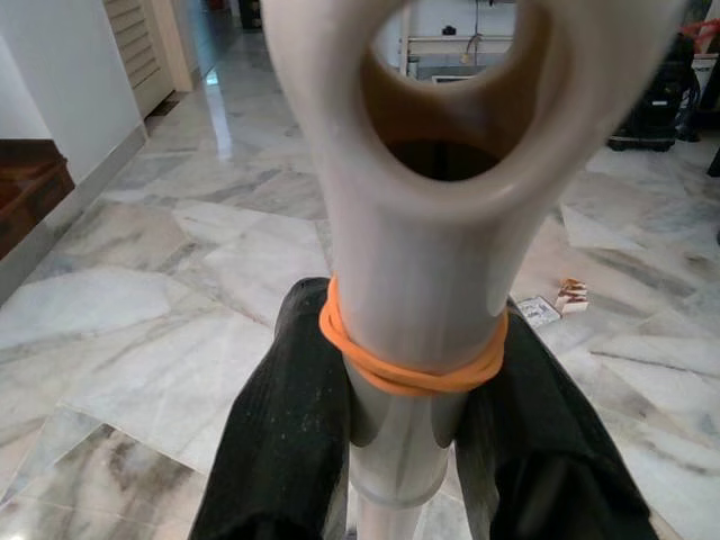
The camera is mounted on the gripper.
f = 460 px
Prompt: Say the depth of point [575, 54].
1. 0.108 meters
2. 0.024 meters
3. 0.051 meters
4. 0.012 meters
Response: 3

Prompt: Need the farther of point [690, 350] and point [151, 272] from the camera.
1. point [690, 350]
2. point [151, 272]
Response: 2

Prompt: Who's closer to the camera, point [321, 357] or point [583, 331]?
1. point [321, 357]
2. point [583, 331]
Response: 1

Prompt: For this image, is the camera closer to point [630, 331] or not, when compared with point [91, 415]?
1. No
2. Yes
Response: 1

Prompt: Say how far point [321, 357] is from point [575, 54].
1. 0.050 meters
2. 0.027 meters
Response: 1

